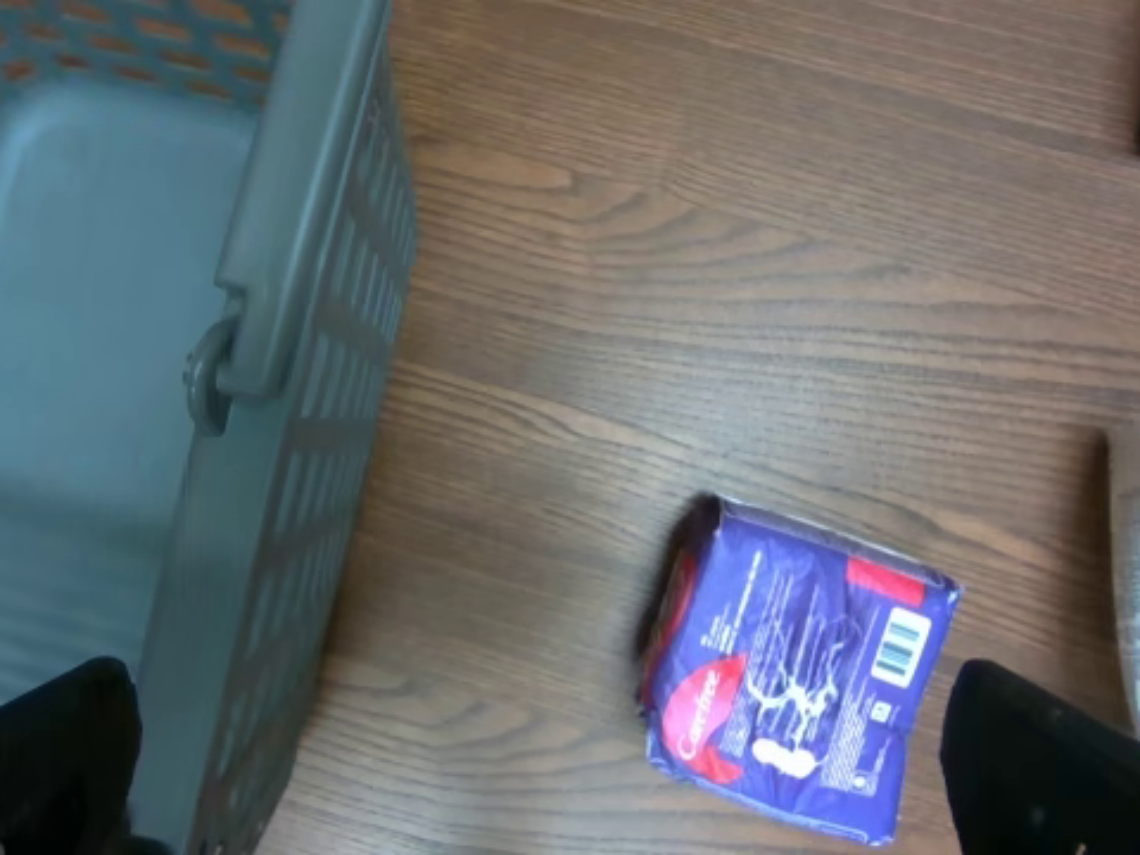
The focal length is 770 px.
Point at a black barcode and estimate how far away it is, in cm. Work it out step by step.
Pixel: (908, 628)
Endpoints: (889, 682), (913, 613)
Size in pixels = √((913 - 889)² + (682 - 613)²) = 73 px
Real size ≈ 3.3 cm
Depth = focal length × real size / size in pixels = 770 × 3.3 / 73 = 34.8 cm
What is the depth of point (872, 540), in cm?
40.5
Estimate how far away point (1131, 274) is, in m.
0.404
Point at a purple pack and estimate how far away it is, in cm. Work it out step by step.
Pixel: (806, 618)
Endpoints: (751, 806), (830, 532)
Size in pixels = √((830 - 751)² + (806 - 532)²) = 285 px
Real size ≈ 13.0 cm
Depth = focal length × real size / size in pixels = 770 × 13.0 / 285 = 35.1 cm
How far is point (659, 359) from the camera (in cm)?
41.3
